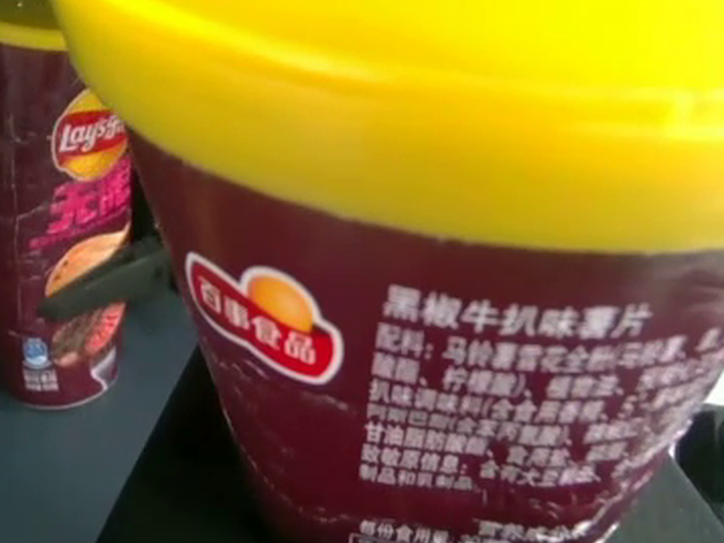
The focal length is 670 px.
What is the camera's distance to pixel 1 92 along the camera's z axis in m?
0.251

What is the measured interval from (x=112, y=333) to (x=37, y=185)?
10.1 centimetres

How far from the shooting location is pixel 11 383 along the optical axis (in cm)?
33.9

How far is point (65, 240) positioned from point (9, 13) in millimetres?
94

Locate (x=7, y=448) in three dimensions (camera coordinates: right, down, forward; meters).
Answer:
(-0.180, 0.090, 0.324)

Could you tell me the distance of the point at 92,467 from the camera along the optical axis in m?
0.333

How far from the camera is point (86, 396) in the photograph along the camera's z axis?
0.353m

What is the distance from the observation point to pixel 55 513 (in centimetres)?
30.6

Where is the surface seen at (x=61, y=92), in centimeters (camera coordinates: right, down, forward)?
(-11.6, -6.9, 25.2)

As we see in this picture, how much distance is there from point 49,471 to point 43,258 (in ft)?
0.369

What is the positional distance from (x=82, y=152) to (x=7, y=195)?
0.037 m

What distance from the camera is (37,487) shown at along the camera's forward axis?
1.028 ft

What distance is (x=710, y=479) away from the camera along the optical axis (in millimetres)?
498

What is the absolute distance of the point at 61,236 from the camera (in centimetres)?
28.7

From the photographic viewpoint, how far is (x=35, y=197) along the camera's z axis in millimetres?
272

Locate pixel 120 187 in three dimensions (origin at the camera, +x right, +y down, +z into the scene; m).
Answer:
(-0.111, -0.039, 0.302)
